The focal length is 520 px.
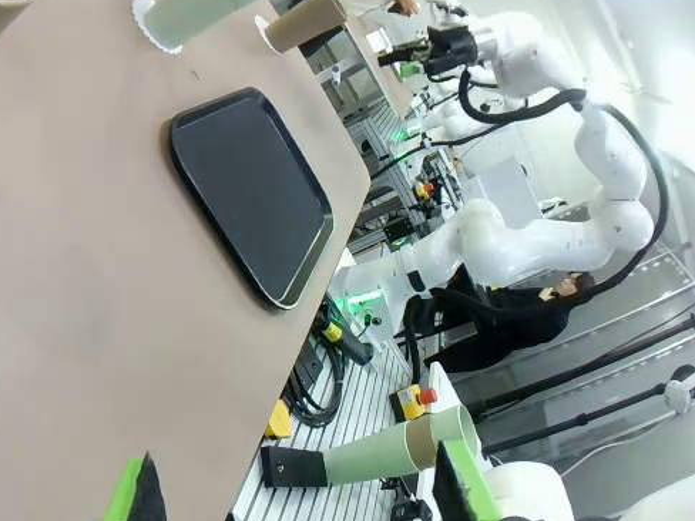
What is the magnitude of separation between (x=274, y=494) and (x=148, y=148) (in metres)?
0.49

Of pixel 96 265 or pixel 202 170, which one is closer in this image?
pixel 96 265

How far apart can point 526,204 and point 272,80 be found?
6.306 ft

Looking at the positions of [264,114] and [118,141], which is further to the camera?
[264,114]

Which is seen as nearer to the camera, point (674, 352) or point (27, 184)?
point (27, 184)

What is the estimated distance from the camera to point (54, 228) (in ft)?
1.12

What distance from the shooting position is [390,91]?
2.44m

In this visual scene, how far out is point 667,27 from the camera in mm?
2962

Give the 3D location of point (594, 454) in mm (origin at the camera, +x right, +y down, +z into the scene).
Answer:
(1647, 1249, 2958)

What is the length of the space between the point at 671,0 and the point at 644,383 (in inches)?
105.64

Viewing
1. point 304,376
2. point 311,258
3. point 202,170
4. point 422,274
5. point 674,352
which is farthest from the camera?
point 674,352

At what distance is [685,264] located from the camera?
3938 mm

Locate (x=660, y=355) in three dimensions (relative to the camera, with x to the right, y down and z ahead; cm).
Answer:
(232.7, 66.9, 328.7)

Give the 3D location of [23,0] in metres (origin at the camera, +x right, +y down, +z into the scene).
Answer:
(-0.139, -0.117, 0.174)

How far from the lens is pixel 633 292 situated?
403.0 centimetres

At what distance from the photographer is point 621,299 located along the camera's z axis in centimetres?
406.0

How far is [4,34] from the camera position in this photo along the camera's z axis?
34.6 centimetres

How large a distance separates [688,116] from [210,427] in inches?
161.39

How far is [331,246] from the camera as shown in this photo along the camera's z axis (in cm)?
81.8

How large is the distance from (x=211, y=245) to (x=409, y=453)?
0.45 metres

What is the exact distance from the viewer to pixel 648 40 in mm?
3314

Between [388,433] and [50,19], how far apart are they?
0.73m

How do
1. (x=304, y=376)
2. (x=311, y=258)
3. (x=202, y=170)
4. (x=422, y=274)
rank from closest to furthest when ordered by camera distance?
(x=202, y=170) < (x=311, y=258) < (x=304, y=376) < (x=422, y=274)
